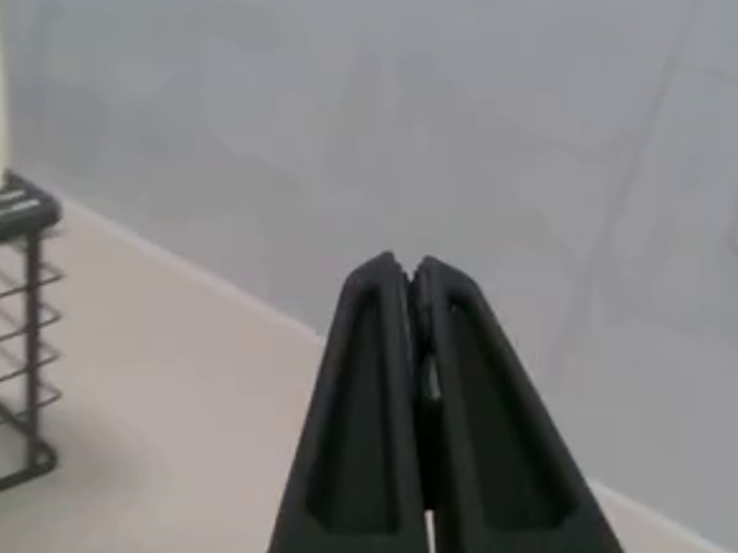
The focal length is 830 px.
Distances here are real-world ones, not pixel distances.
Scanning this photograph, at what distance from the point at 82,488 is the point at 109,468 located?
0.099ft

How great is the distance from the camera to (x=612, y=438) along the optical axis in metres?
0.814

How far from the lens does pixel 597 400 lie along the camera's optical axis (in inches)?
32.15

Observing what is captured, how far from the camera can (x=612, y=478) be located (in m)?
0.816

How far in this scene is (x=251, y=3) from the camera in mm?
955

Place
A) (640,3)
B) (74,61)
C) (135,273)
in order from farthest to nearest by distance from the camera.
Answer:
(74,61)
(135,273)
(640,3)

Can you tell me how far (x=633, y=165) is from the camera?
0.757 metres

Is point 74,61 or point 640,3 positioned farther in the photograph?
point 74,61

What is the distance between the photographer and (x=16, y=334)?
72.2 centimetres

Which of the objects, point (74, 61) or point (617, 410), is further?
point (74, 61)

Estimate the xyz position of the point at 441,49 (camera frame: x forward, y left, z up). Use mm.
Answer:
(837, -71, 228)

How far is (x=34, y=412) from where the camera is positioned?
23.69 inches

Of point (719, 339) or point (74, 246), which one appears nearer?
point (719, 339)

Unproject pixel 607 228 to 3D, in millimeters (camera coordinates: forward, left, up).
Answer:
(778, -223, 44)

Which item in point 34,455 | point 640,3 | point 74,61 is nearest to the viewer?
point 34,455

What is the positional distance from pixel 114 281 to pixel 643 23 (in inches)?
22.67

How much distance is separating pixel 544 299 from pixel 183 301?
0.374 m

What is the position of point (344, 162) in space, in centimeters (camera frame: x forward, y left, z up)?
(92.8, 2.8, 12.6)

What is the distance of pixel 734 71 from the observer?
69.7 centimetres

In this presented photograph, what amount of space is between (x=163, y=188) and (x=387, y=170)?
1.155ft

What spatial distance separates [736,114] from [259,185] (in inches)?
21.21

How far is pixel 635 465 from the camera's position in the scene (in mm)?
806

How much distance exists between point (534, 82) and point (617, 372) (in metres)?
0.291
